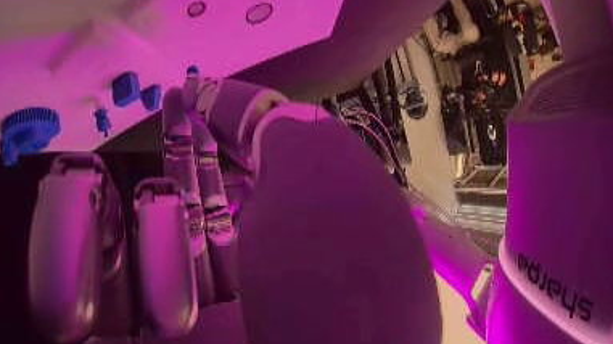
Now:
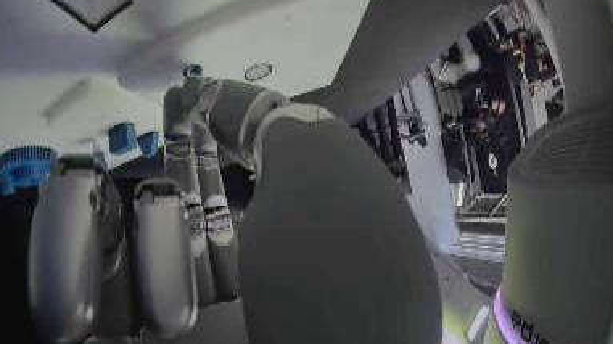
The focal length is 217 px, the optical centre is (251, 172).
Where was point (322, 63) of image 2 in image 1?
[321, 9]
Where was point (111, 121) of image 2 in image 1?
[115, 70]
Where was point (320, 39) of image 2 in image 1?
out of view
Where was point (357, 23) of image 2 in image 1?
out of view
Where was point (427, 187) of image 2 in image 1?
[426, 157]
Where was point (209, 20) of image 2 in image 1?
out of view
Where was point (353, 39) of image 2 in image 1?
out of view
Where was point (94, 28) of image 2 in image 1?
out of view
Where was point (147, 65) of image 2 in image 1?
[153, 1]
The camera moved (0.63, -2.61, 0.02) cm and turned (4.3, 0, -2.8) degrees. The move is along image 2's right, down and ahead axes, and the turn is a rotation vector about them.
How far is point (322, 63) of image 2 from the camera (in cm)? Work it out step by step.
Match in image 1: (321, 9)
Lens distortion: too large to triangulate
Depth by eye ≈ 18.8 cm
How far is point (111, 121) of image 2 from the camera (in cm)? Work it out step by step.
Match in image 1: (115, 70)
Lens distortion: too large to triangulate
Depth by eye ≈ 15.1 cm
